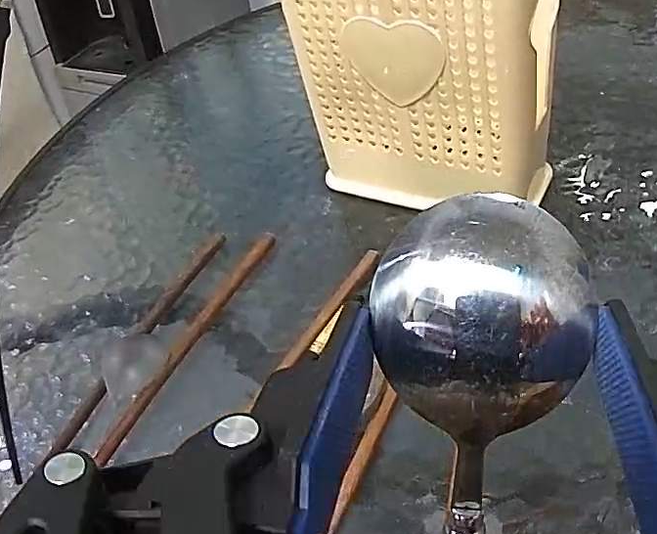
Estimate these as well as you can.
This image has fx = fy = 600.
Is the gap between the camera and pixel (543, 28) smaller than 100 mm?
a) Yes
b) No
b

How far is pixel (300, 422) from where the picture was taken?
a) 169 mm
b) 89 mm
b

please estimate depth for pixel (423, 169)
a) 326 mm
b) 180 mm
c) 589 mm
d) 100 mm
a

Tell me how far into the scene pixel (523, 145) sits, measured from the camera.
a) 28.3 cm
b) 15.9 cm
a

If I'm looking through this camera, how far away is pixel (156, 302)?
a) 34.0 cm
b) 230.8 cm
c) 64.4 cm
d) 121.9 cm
a

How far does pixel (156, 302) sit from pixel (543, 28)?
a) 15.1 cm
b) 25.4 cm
b

